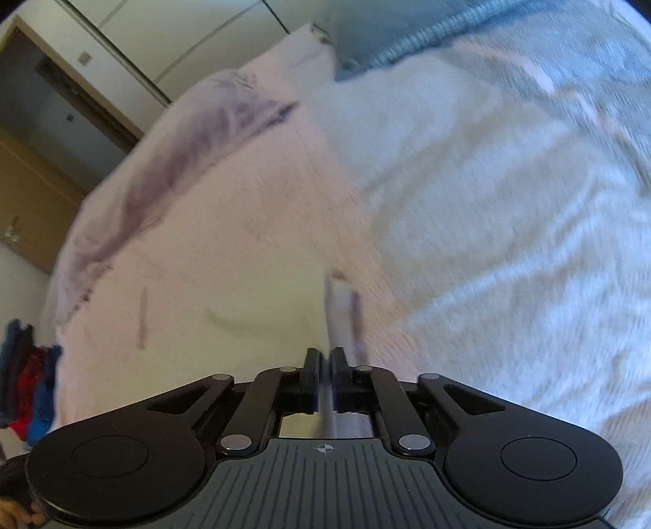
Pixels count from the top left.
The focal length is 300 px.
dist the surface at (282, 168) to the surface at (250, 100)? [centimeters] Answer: Looks like 23.1 centimeters.
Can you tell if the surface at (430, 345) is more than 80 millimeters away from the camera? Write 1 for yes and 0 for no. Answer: 1
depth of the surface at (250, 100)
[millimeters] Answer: 470 millimeters, roughly.
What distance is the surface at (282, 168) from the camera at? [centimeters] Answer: 36.2 centimeters from the camera.
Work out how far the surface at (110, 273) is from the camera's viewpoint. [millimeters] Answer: Maybe 556 millimeters.
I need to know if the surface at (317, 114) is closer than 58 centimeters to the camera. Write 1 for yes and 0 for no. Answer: 1
